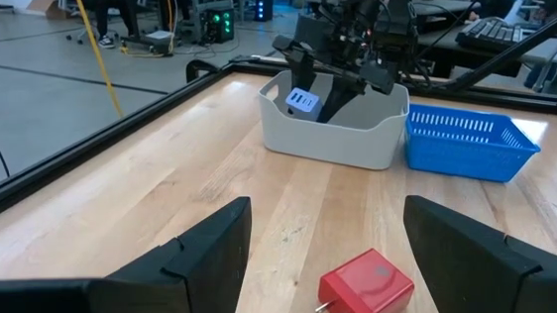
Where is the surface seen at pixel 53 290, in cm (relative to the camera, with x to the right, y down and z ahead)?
(-2.5, 1.5, 3.7)

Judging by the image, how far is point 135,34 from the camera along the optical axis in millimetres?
4012

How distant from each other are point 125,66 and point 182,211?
12.426 ft

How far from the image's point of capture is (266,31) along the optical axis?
5.226 m

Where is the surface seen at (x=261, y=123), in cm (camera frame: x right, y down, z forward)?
(-2.7, -5.4, 52.5)

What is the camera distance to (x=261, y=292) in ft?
0.843

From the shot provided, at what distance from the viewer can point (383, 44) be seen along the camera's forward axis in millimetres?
670

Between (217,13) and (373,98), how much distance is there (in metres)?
4.514

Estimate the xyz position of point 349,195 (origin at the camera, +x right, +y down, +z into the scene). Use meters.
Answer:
(0.082, 0.045, 0.367)

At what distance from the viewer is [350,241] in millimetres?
305

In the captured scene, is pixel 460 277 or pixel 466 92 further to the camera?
pixel 466 92

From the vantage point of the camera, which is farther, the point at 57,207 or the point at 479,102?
the point at 479,102

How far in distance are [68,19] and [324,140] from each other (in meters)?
6.356

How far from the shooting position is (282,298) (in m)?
0.253

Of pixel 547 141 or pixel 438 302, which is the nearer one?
pixel 438 302

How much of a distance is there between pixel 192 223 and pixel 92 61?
4.097 metres

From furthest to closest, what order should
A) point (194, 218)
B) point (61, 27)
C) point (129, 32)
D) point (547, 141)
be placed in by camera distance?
point (61, 27), point (129, 32), point (547, 141), point (194, 218)

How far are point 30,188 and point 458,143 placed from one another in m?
0.484

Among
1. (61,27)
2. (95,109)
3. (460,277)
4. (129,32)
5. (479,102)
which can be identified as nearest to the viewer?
(460,277)

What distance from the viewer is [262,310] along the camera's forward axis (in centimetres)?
24.3

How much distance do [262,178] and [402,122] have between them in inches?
7.14

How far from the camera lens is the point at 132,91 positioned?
9.725 ft

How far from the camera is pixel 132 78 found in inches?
128.37
